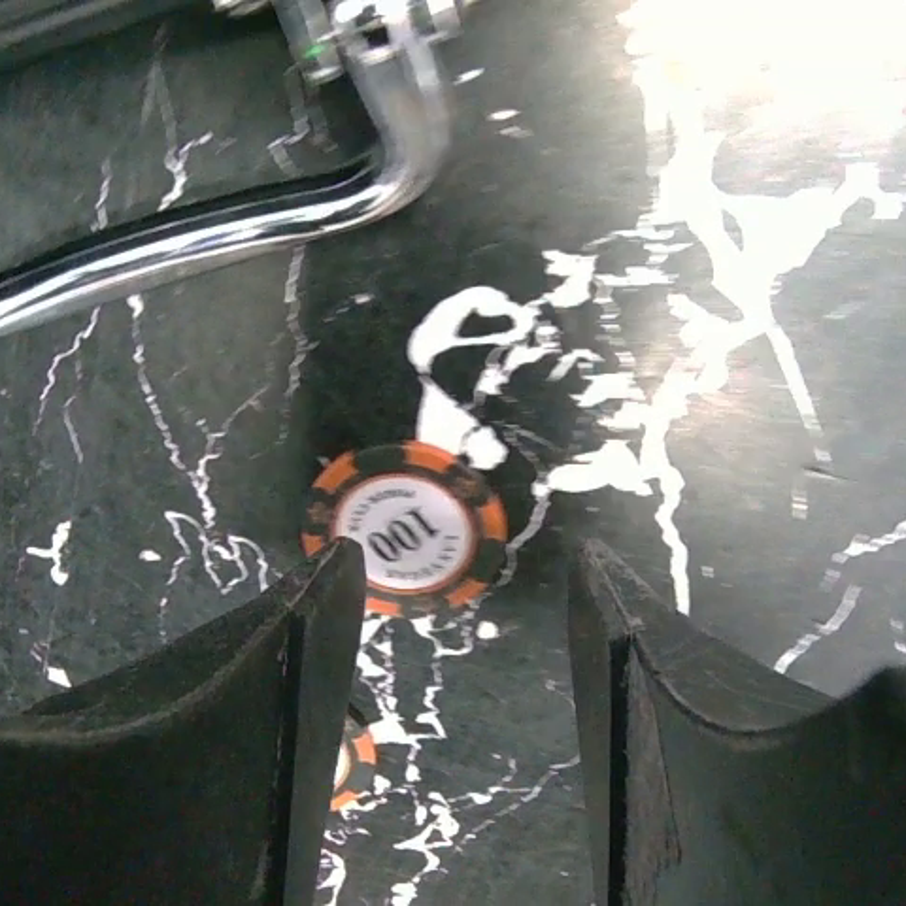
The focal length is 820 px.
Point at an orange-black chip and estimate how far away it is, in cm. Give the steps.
Location: (399, 499)
Edges: (336, 460), (478, 593)
Size in pixels = √((478 − 336)² + (593 − 460)²) = 195 px
Actual size ≈ 4.1 cm
Distance from the camera = focal length × actual size / size in pixels = 820 × 4.1 / 195 = 17.2 cm
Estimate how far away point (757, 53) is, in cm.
12.6
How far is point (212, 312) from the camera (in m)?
0.146
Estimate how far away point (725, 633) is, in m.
0.177
